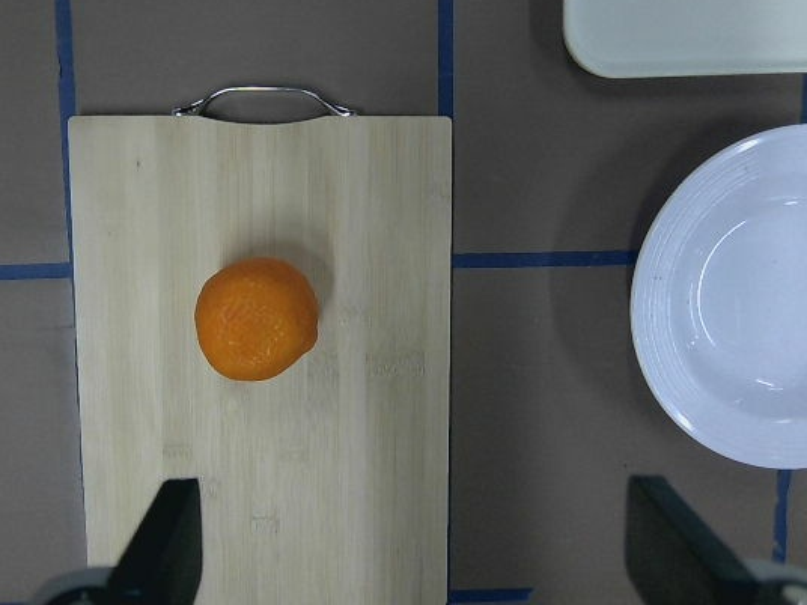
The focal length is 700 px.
Operator: What is the fingertip distance to the orange in millimeters? Leave out the unit.
Robot: 239
